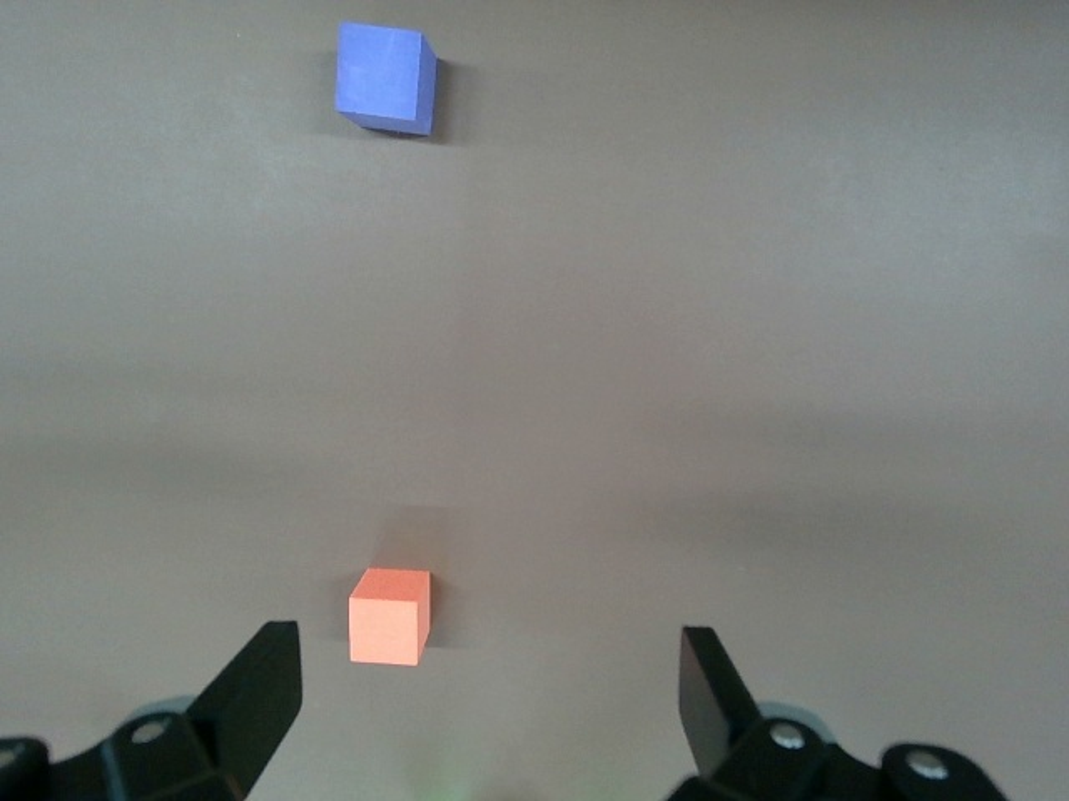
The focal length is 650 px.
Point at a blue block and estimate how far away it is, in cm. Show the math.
Pixel: (388, 65)
Opposite edges: (339, 74), (435, 83)
Apparent size = √((435 - 339)² + (83 - 74)²) = 96 px
Physical size ≈ 7.2 cm
Depth = focal length × physical size / apparent size = 650 × 7.2 / 96 = 48.8 cm
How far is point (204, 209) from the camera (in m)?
0.55
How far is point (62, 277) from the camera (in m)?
0.56
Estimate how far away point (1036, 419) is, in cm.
57.6
